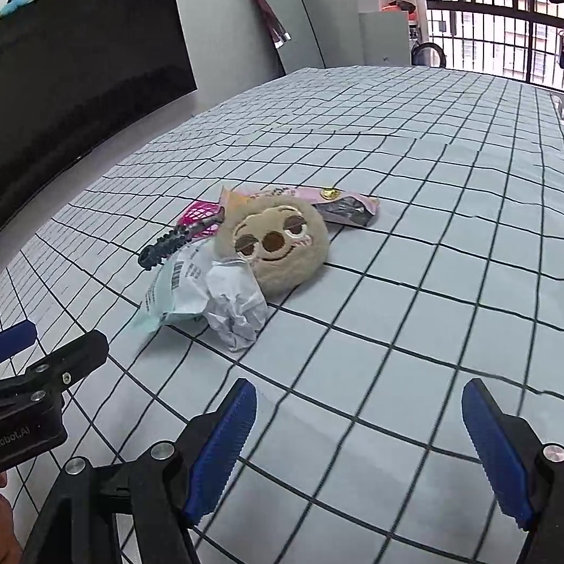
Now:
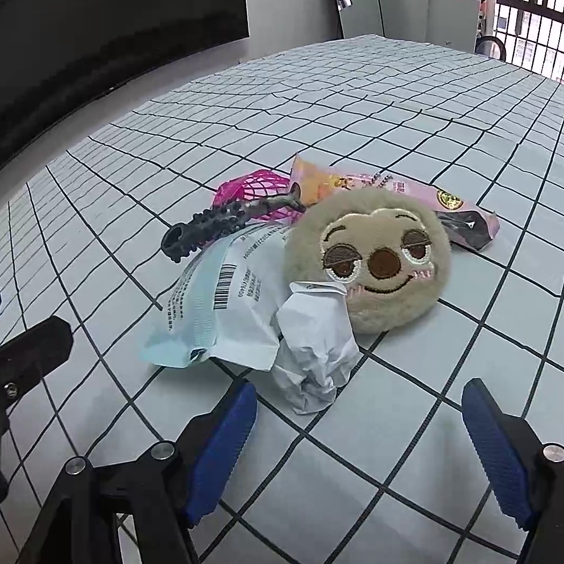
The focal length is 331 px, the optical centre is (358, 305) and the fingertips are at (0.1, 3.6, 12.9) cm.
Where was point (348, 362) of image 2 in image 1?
[257, 307]
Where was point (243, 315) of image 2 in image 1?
[187, 287]
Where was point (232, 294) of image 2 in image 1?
[181, 277]
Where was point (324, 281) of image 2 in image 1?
[237, 259]
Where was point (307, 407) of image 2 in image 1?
[236, 345]
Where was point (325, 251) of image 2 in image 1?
[235, 242]
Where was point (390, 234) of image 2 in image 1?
[276, 222]
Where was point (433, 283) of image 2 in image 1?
[311, 249]
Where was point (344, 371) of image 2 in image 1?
[257, 315]
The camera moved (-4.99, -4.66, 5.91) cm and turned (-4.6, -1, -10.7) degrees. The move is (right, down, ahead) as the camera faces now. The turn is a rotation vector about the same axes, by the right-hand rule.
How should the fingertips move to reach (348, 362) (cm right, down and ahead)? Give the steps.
In image 1: (257, 307)
Lens distortion: small
With the camera's turn undone = (257, 307) rotated by (4.6, 1, 10.7) degrees = (267, 262)
Disparity in y = 262 - 362 = -100 px
Pixels from centre = 262 - 305 = -43 px
Depth = (focal length * move down - pixels from centre * move ahead) / disparity = (331 * (-4.66) - (-43) * 5.91) / (-100) = (-1542.46 - (-254.13)) / (-100) = -1288.33 / (-100) = 12.9 cm
Right of the camera = (x - centre x) * depth / focal length = (348 - 358) * 12.9 / 331 = -0.4 cm
Down from the camera = (y - centre y) * depth / focal length = (362 - 305) * 12.9 / 331 = 2.2 cm
From the fingertips = (right, down, depth) - fingertips = (-0.4, 2.2, 12.9) - (0.1, 3.6, 12.9) = (-0.5, -1.4, 0.0) cm
Between the fingers? maybe
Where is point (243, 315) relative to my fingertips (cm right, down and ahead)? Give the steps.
In image 1: (187, 287)
Lens distortion: too large to triangulate
Depth ~ 11.6 cm
Right of the camera ~ -4.2 cm
Down from the camera ~ 0.3 cm
From the fingertips = (right, down, depth) - fingertips = (-4.2, 0.3, 11.6) - (0.1, 3.6, 12.9) = (-4.3, -3.3, -1.3) cm
Between the fingers? no
